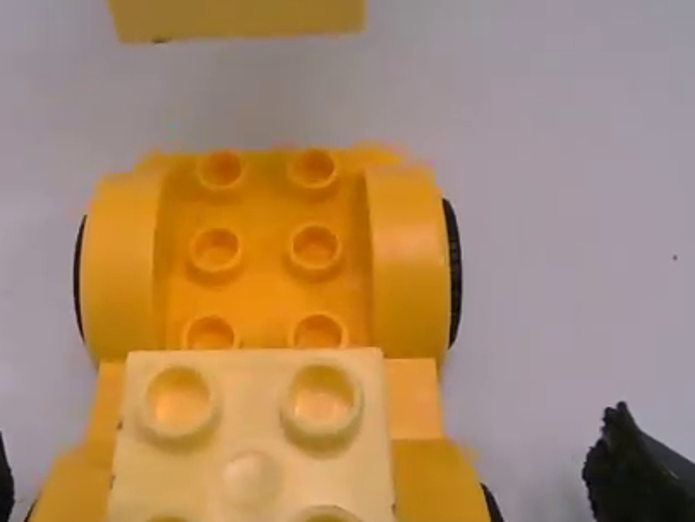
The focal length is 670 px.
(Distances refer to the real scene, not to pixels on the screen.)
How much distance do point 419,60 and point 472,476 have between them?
112 millimetres

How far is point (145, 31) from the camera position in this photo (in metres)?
0.09

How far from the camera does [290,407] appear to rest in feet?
0.25

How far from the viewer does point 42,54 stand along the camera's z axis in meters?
0.16

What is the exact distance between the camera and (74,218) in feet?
0.45

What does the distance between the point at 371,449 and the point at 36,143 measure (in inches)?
4.51

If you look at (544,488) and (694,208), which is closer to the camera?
(544,488)

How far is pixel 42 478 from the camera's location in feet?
0.36

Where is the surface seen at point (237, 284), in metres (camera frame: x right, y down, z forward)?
(-0.018, 0.004, 0.106)

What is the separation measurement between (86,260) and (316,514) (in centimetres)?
5.2

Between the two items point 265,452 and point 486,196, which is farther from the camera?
point 486,196

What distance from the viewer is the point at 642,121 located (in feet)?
0.52

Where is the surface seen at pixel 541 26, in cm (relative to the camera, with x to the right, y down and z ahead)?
(5.0, -6.1, 17.6)

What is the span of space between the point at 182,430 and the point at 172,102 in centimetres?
10.3

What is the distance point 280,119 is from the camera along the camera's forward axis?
0.15 metres

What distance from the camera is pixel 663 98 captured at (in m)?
0.16

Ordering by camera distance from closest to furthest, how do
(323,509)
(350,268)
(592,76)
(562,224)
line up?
1. (323,509)
2. (350,268)
3. (562,224)
4. (592,76)

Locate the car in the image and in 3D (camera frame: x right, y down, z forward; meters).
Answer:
(263, 232), at (-0.014, -0.005, 0.111)
